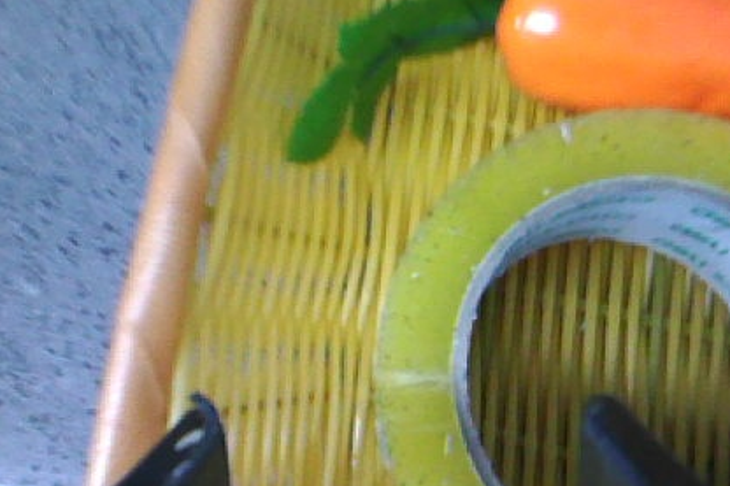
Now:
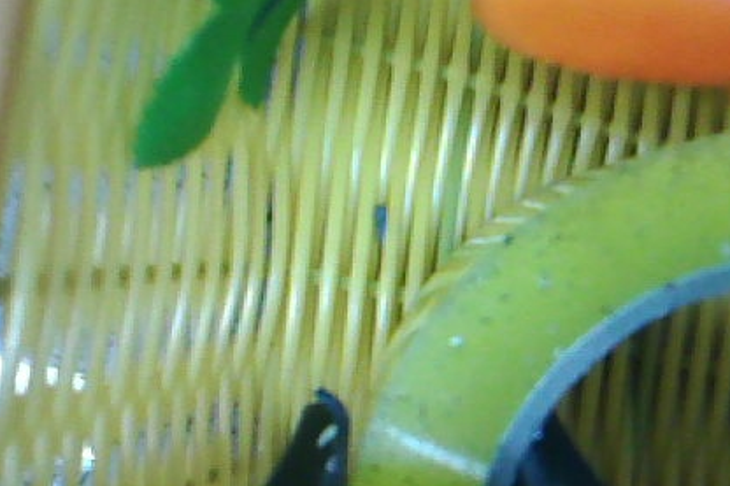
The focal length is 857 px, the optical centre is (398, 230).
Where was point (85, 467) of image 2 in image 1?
[246, 354]
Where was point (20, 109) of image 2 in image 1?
[229, 110]
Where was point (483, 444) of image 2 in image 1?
moved
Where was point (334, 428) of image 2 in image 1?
on the gripper
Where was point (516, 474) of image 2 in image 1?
on the gripper
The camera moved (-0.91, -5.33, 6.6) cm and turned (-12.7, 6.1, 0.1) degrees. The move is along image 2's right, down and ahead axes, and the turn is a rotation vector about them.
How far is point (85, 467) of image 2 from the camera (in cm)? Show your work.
Same point in image 1: (246, 354)
Lens distortion: small
With the camera's turn undone = (246, 354) rotated by (12.7, -6.1, -0.1) degrees = (151, 164)
Shift in y = 164 - 467 = -303 px
Pixels from centre = 164 - 230 = -66 px
Depth = (focal length · move down - pixels from centre · move ahead) / shift = (857 · (-5.33) - (-66) · 6.6) / (-303) = (-4567.81 - (-435.6)) / (-303) = -4132.21 / (-303) = 13.6 cm
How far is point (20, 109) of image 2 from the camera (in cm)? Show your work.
Same point in image 1: (229, 110)
Lens distortion: small
With the camera's turn undone = (229, 110) rotated by (12.7, -6.1, -0.1) degrees = (118, -100)
Shift in y = -100 - 109 = -209 px
Pixels from centre = -100 - 230 = -330 px
Depth = (focal length · move down - pixels from centre · move ahead) / shift = (857 · (-5.33) - (-330) · 6.6) / (-209) = (-4567.81 - (-2178)) / (-209) = -2389.81 / (-209) = 11.4 cm
